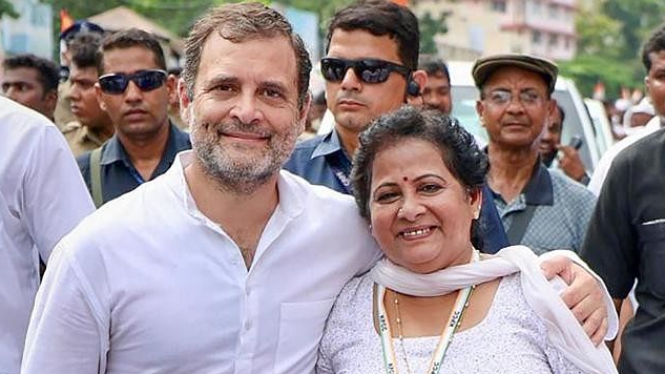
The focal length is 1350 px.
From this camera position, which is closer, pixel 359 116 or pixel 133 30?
pixel 359 116

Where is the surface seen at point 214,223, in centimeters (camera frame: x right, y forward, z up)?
(-32, 366, -10)

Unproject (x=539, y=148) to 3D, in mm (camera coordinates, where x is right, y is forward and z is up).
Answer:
(1028, 6728, 190)

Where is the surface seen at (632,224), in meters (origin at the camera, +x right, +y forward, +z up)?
(1.08, 4.86, -0.13)

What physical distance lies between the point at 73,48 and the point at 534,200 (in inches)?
137

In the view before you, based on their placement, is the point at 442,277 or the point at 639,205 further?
the point at 639,205

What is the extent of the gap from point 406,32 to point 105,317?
2.41m

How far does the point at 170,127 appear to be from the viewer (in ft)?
22.2

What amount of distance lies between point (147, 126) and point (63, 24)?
8482 mm

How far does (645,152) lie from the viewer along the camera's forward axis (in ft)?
15.9

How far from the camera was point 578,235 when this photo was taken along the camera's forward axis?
6.21 metres

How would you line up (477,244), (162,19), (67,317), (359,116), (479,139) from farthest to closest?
(162,19) → (479,139) → (359,116) → (477,244) → (67,317)

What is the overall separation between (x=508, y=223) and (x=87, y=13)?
85.8ft

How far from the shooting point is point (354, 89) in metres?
5.33

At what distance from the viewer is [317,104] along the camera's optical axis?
1136cm

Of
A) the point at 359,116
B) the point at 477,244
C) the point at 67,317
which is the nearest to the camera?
the point at 67,317

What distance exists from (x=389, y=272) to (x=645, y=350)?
131 cm

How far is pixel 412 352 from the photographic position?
3.74 meters

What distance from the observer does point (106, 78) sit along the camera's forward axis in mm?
6730

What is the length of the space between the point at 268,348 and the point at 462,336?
0.54 metres

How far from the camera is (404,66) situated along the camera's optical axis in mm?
5513

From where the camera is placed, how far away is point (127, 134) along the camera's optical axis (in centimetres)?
651
